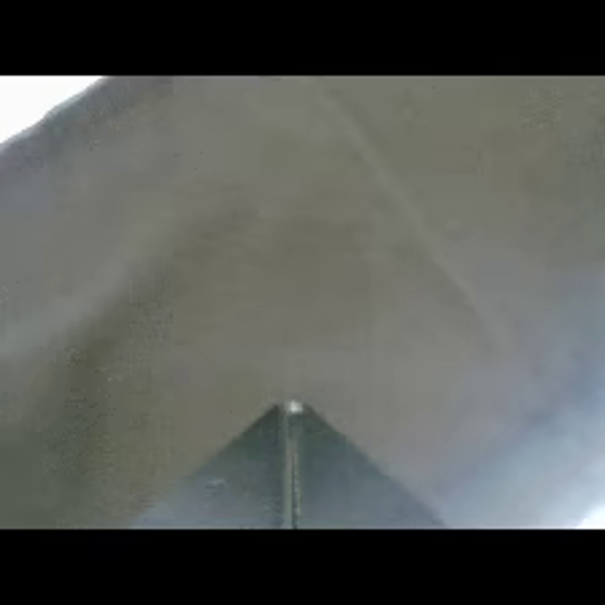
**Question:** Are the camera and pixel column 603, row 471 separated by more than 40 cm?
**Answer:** No

